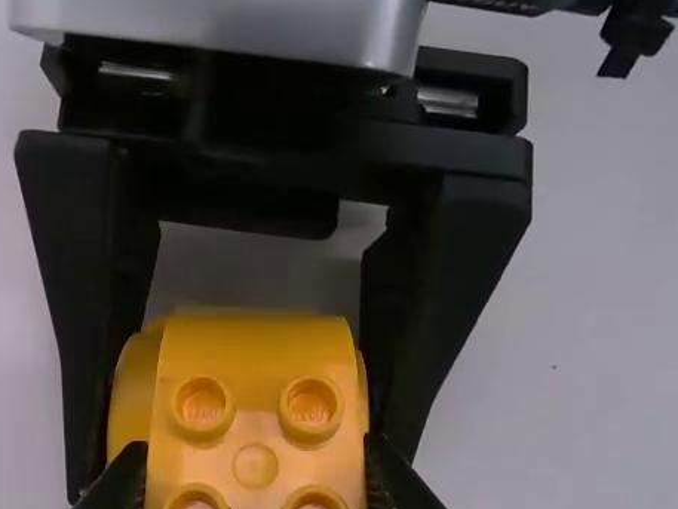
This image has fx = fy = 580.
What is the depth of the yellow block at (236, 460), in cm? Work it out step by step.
Actual size: about 3.1 cm
Opposite edges: (149, 460), (362, 460)
Size in pixels = 362 - 149 = 213 px
Distance from the camera = focal length * actual size / size in pixels = 580 * 3.1 / 213 = 8.4 cm
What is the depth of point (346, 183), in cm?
11.9
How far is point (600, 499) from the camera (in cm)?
14.2
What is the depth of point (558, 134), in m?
0.22
